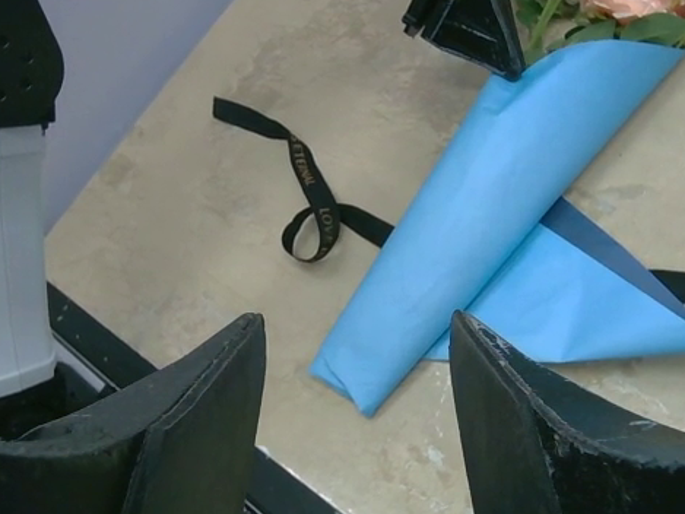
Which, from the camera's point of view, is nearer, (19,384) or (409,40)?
(19,384)

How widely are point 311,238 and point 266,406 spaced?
6.23 inches

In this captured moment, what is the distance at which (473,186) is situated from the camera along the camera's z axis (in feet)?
1.44

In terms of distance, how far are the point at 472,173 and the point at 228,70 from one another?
15.34 inches

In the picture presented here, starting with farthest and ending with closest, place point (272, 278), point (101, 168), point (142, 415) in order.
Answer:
point (101, 168) → point (272, 278) → point (142, 415)

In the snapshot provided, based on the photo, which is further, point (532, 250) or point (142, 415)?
point (532, 250)

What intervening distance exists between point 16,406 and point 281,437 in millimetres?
195

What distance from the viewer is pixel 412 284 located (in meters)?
0.44

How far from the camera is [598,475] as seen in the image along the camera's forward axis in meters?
0.06

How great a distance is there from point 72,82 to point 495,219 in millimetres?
519

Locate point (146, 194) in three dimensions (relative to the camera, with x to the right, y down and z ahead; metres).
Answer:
(-0.222, -0.071, 0.659)

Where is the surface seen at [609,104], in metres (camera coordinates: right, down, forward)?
(0.208, -0.119, 0.437)

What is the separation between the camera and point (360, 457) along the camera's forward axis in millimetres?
439

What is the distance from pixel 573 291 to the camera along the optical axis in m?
0.41

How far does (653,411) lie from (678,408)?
15 millimetres

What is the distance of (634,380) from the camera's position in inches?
15.34

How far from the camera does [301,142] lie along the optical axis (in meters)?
0.60

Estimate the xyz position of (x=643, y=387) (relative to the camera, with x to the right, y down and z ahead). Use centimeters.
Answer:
(20.7, 9.0, 38.6)

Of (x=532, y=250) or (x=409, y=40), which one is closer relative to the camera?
(x=532, y=250)

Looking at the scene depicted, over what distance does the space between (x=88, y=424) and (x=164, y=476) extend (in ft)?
0.04

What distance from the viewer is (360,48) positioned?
63.5 cm

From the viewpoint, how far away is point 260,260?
557 mm

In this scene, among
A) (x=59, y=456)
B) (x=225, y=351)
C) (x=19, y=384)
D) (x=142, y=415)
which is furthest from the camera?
(x=19, y=384)
